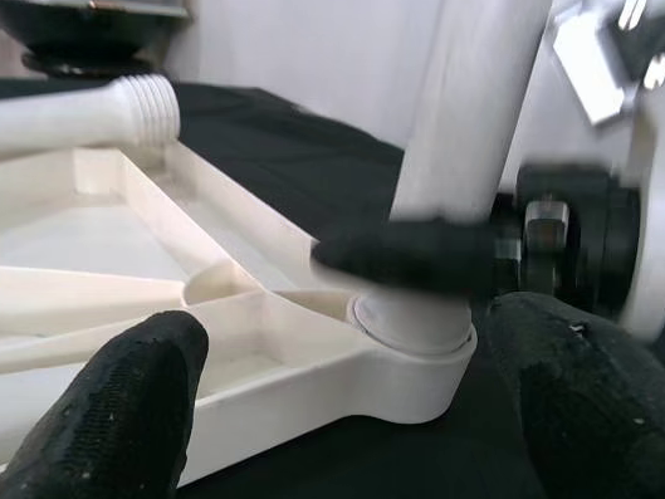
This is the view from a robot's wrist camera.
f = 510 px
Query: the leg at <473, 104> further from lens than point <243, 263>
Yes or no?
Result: no
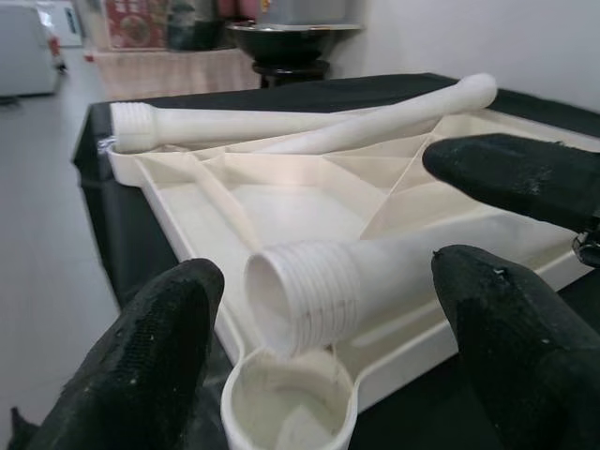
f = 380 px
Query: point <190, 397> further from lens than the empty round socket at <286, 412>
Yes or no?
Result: no
